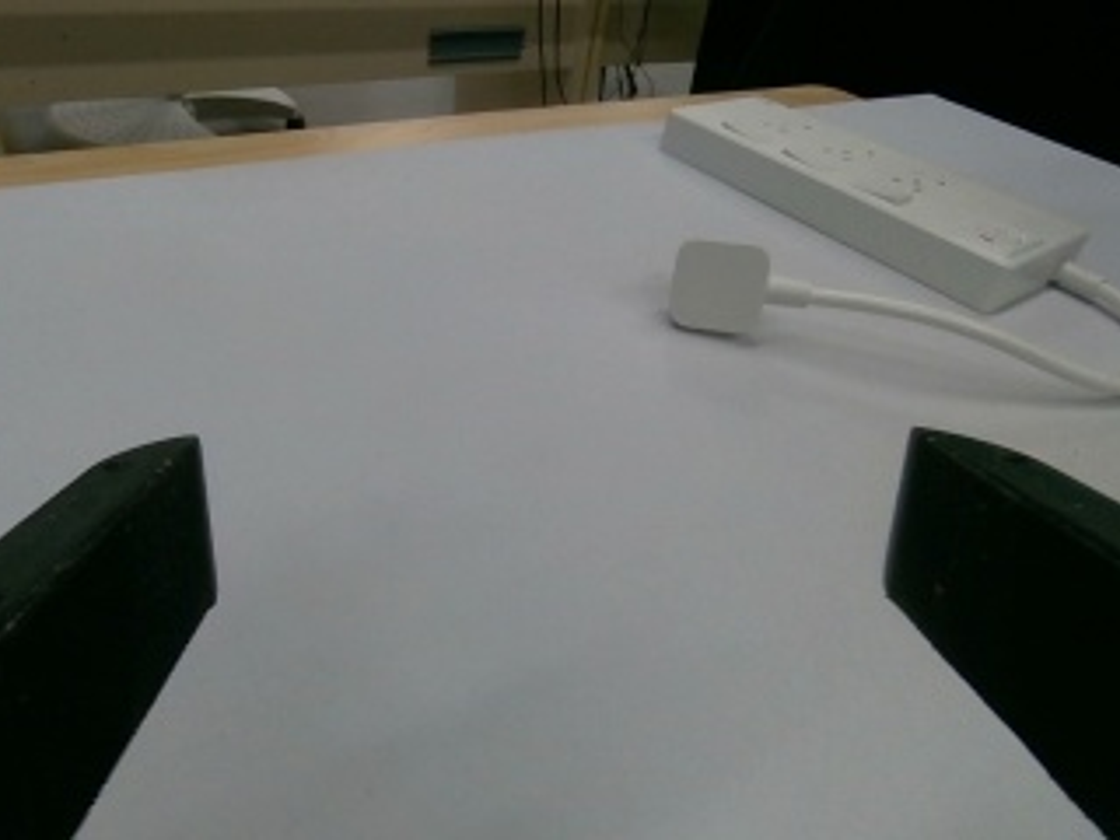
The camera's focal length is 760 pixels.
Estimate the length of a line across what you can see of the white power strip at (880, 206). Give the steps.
True span ≈ 21.7 cm
Endpoints: (668, 119), (1050, 276)
Apparent span = √((1050 - 668)² + (276 - 119)²) = 413 px
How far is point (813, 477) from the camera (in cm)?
25.2
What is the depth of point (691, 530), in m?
0.23
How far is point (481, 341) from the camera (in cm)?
29.7
